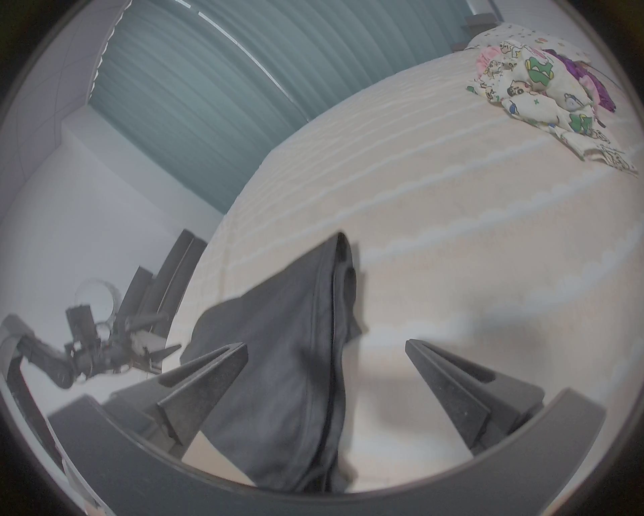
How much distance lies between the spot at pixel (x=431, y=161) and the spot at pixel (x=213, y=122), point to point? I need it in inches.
75.3 in
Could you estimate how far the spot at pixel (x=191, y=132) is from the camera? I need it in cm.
122.6 cm
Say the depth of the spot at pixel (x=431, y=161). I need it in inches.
6.8 in
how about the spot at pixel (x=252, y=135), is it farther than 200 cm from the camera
no
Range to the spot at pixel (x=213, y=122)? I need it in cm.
119.6 cm
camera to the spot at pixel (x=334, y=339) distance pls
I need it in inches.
4.7 in
